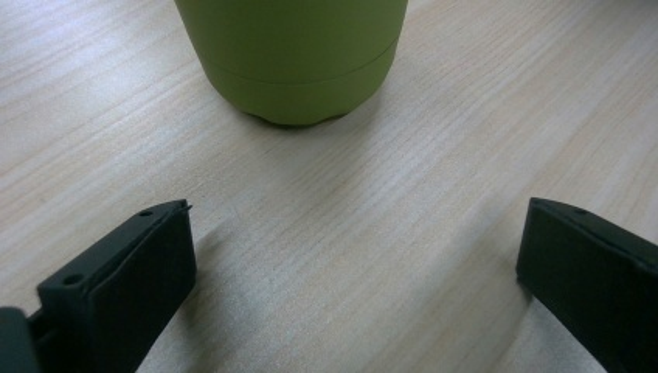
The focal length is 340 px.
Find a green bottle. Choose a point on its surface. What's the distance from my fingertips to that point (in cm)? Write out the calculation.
Where the fingertips would meet: at (357, 209), depth ~ 11.4 cm
Green bottle: at (295, 55), depth ~ 8.8 cm
Forward = object depth - fingertip depth = 8.8 - 11.4 = -2.6 cm
Right of the fingertips ~ -1.8 cm
Down from the fingertips ~ -4.2 cm
Straight-line distance = sqrt(forward**2 + right**2 + down**2) = sqrt((-2.6)**2 + (-1.8)**2 + (-4.2)**2) = 5.3 cm
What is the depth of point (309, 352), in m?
0.09
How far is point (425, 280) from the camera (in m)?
0.10
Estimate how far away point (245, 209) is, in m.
0.11
